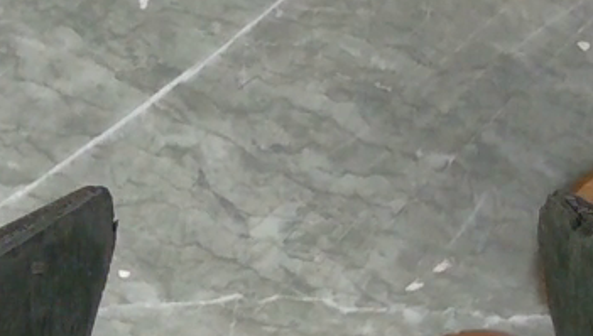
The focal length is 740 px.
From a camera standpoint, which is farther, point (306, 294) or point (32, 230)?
point (306, 294)

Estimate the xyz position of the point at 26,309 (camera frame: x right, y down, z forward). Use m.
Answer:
(-0.041, 0.021, 0.117)

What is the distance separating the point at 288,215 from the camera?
11.95 inches

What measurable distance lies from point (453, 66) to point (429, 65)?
11 millimetres

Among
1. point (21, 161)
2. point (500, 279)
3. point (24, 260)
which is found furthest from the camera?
point (500, 279)

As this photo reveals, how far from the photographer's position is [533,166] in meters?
0.314

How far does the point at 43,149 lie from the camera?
11.55 inches

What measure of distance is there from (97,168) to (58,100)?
0.100 feet

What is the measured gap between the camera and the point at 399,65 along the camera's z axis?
0.308 m

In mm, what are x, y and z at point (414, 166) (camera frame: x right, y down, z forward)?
(51, -1, 309)

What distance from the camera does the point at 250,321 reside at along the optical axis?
0.302 meters

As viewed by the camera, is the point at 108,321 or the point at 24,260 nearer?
the point at 24,260

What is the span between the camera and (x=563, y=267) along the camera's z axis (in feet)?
0.418

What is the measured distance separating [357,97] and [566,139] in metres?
0.096

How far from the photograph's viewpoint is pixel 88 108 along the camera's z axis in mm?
295

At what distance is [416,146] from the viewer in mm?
309

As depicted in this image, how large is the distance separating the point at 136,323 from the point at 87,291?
162 mm

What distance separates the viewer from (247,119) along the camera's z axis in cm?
30.1

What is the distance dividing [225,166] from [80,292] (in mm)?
165

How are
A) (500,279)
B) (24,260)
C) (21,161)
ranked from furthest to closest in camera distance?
(500,279)
(21,161)
(24,260)

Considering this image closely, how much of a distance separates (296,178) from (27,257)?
7.55 inches

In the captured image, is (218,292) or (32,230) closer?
(32,230)

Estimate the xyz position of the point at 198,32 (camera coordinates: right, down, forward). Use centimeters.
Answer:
(-3.9, -5.5, 29.9)
